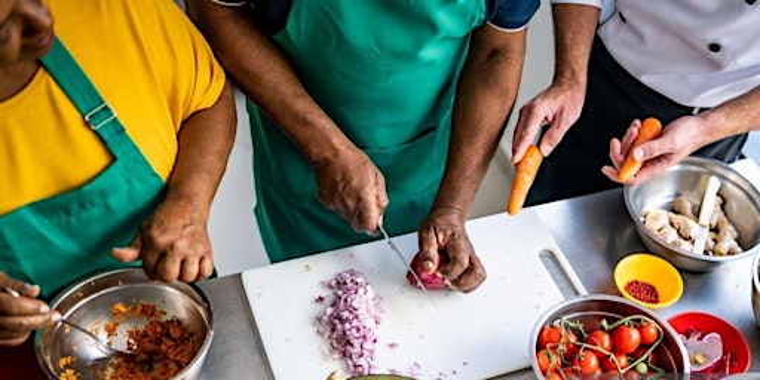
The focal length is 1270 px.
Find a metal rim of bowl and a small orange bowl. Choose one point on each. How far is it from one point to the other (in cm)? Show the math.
Metal rim of bowl: pixel (612, 300), depth ≈ 166.8 cm
Small orange bowl: pixel (647, 279), depth ≈ 177.0 cm
Difference across the image ≈ 7.1 cm
Depth difference = 177.0 - 166.8 = 10.2 cm
Distance = √(difference across the image² + depth difference²) = √(7.1² + 10.2²) = 12.4 cm
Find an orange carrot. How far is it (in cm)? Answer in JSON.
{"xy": [524, 178], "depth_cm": 179.8}
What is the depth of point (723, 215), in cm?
184.5
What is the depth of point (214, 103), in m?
1.703
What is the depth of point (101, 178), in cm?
157.1
